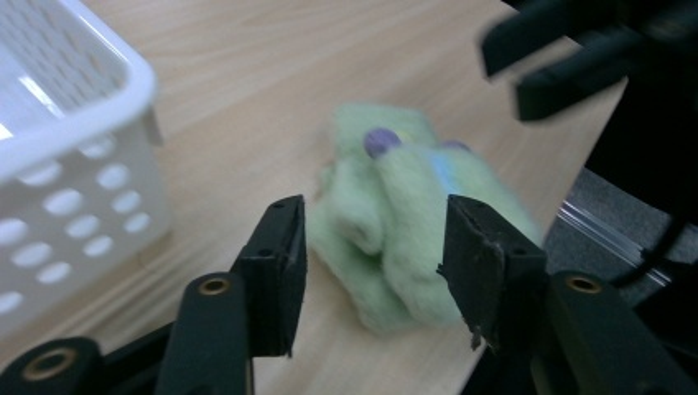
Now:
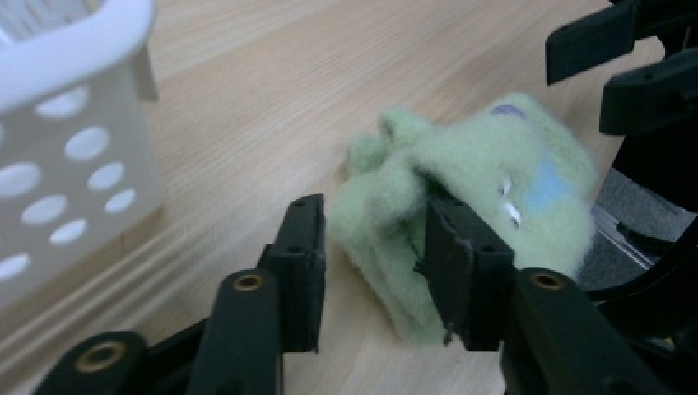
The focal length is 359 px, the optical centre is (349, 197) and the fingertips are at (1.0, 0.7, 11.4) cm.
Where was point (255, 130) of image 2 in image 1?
[249, 168]
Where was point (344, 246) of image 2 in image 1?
[319, 255]
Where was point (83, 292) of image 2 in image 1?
[107, 298]
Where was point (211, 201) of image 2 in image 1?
[211, 225]
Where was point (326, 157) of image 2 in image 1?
[307, 186]
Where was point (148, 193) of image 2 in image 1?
[159, 217]
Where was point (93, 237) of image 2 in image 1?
[117, 251]
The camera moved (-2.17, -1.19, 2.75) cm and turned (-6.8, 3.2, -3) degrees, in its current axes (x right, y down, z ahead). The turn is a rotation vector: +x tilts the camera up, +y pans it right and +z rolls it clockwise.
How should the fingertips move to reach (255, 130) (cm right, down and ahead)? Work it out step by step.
Same point in image 1: (249, 168)
Lens distortion: small
Corrected for the turn = (249, 168) rotated by (6.8, -3.2, 3) degrees = (228, 118)
Shift in x = 228 - 255 = -27 px
Pixels from centre = 228 - 349 = -121 px
Depth = (focal length × move right - pixels from centre × move ahead) / shift = (359 × (-2.17) - (-121) × 2.75) / (-27) = (-779.03 - (-332.75)) / (-27) = -446.28 / (-27) = 16.5 cm
Right of the camera = (x - centre x) × depth / focal length = (255 - 349) × 16.5 / 359 = -4.3 cm
Down from the camera = (y - centre y) × depth / focal length = (130 - 197) × 16.5 / 359 = -3.1 cm
From the fingertips = (right, down, depth) - fingertips = (-4.3, -3.1, 16.5) - (1.0, 0.7, 11.4) = (-5.3, -3.8, 5.1) cm
Is that point where the fingertips would close? no
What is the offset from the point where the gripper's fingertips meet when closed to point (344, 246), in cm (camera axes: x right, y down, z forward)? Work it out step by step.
Same point in image 1: (319, 255)
Lens distortion: small
Corrected for the turn = (319, 255) rotated by (6.8, -3.2, 3) degrees = (297, 210)
Shift in x = 297 - 344 = -47 px
Pixels from centre = 297 - 349 = -52 px
Depth = (focal length × move right - pixels from centre × move ahead) / shift = (359 × (-2.17) - (-52) × 2.75) / (-47) = (-779.03 - (-143)) / (-47) = -636.03 / (-47) = 13.5 cm
Right of the camera = (x - centre x) × depth / focal length = (344 - 349) × 13.5 / 359 = -0.2 cm
Down from the camera = (y - centre y) × depth / focal length = (246 - 197) × 13.5 / 359 = 1.8 cm
From the fingertips = (right, down, depth) - fingertips = (-0.2, 1.8, 13.5) - (1.0, 0.7, 11.4) = (-1.2, 1.1, 2.1) cm
Is that point where the fingertips would close? no
